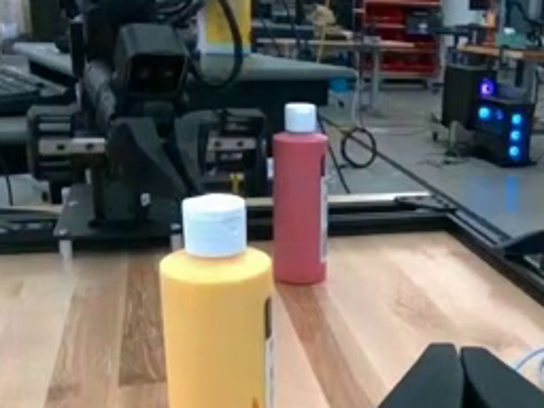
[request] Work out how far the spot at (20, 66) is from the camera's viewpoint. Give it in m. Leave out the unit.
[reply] 1.468
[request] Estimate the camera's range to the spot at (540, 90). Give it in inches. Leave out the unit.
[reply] 223.2
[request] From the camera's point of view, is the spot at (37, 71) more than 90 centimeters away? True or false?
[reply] true
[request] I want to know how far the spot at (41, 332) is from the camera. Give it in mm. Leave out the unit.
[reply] 563
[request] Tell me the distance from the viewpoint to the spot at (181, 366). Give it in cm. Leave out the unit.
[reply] 32.5
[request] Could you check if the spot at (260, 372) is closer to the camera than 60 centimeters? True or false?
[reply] true
